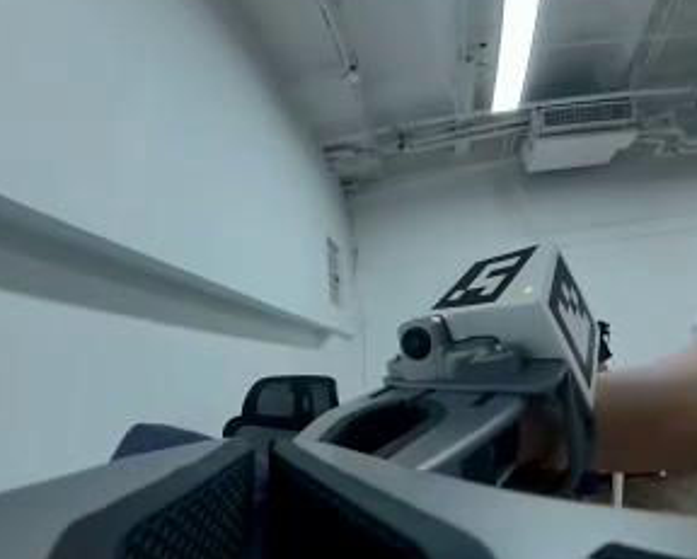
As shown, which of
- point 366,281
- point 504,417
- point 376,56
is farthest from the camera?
point 366,281

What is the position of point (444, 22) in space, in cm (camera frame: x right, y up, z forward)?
(70.0, 167.0, 216.5)

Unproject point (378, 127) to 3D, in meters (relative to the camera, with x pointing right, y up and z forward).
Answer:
(0.287, 1.286, 3.020)

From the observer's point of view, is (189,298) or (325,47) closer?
(189,298)

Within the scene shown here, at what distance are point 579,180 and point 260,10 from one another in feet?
10.905

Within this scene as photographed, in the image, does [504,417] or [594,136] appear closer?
[504,417]

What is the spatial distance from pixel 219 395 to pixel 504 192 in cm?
329.3

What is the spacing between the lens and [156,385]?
107.1 centimetres

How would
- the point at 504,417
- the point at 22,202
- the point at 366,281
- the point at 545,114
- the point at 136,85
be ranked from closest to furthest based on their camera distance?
the point at 504,417
the point at 22,202
the point at 136,85
the point at 545,114
the point at 366,281

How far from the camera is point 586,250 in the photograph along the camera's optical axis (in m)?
3.331

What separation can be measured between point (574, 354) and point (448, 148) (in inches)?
145.27

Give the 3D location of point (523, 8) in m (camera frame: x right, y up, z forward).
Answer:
(0.995, 1.399, 1.660)

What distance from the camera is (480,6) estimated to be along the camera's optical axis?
6.986 feet

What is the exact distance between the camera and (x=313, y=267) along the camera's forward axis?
7.932ft

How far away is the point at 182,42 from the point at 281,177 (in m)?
0.981

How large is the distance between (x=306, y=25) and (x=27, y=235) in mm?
1990

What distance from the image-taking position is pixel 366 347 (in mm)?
3449

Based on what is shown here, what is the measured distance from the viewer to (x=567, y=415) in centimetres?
15.2

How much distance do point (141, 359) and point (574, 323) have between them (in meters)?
1.160

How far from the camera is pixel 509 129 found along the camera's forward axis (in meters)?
3.134

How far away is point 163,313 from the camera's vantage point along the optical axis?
1148mm

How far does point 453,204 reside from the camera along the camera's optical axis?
3.646 metres
